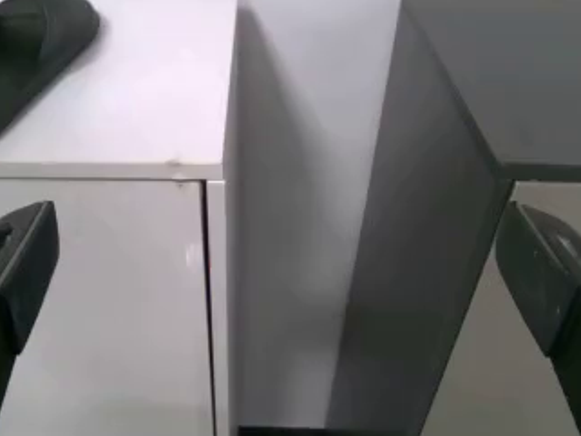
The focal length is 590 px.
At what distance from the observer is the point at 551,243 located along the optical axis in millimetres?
113

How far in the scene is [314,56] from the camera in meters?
0.687

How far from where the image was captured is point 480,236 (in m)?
0.449

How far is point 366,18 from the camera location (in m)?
0.665

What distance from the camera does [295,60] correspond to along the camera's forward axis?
2.259 feet

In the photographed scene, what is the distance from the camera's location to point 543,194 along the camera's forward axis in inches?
17.37

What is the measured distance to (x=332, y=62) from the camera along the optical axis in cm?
69.4

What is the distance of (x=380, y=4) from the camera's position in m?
0.657

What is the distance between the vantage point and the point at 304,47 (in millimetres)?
680
